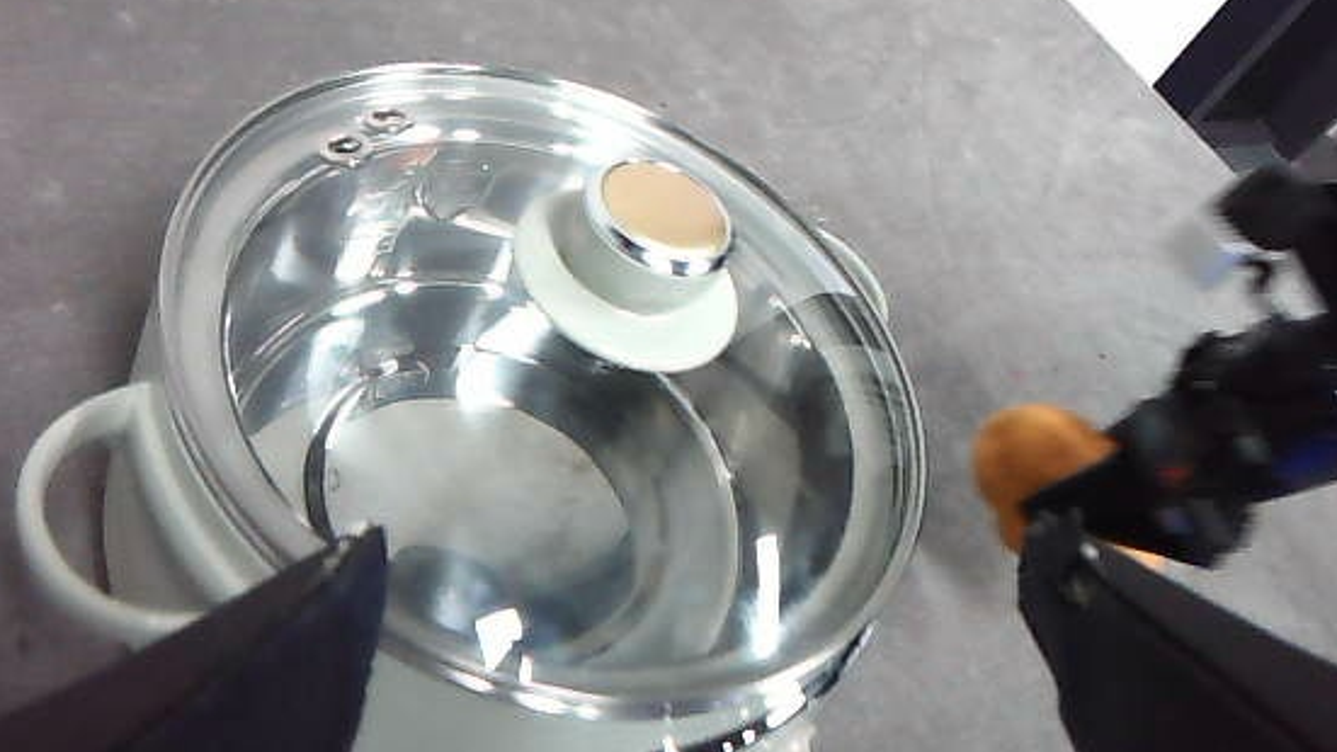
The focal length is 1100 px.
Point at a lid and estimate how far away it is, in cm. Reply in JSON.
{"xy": [547, 382], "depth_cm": 44.0}
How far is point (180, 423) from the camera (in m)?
0.273
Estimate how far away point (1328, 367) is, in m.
0.350
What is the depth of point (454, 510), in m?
0.409
